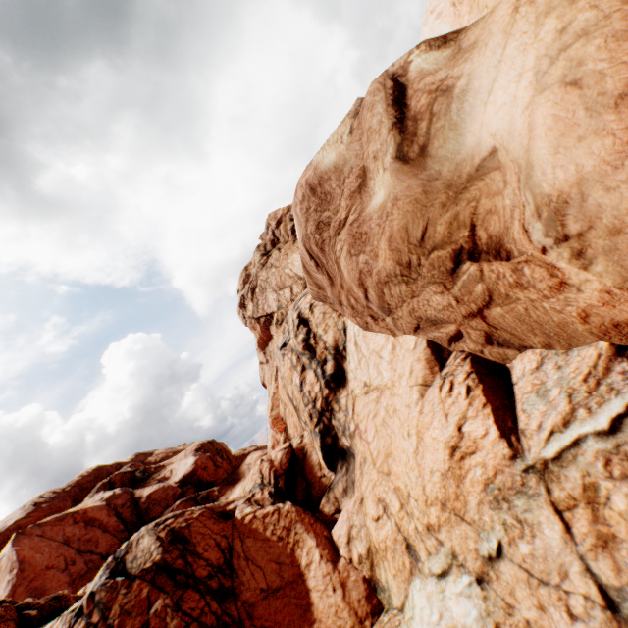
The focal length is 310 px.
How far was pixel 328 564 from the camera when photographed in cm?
939

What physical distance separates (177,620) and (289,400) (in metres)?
10.1

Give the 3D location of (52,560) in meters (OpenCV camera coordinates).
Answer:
(-27.01, 25.49, 32.44)

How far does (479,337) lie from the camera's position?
315 inches

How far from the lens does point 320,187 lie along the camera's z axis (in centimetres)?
1250

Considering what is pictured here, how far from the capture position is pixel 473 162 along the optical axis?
6.93 meters

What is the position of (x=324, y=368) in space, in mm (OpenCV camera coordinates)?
(479, 2531, 14594)

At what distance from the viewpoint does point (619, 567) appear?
4.69 m

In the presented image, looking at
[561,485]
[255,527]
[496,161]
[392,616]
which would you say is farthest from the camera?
[255,527]

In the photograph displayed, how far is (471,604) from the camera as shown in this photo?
609 cm

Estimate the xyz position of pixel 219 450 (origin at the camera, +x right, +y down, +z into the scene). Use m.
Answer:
(-17.43, 25.20, 57.81)

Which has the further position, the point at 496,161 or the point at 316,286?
the point at 316,286

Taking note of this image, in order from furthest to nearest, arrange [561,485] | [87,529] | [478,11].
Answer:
[87,529], [478,11], [561,485]

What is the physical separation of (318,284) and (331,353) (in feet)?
11.2

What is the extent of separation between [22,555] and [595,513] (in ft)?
152

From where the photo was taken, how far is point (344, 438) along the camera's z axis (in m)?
12.7

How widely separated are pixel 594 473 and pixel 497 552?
2.45m

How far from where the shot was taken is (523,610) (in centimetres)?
547

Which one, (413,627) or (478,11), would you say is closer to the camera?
(413,627)

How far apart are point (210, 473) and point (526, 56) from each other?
2340 inches

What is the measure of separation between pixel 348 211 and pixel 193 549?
12.7 meters

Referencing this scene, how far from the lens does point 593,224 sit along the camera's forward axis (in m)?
5.04
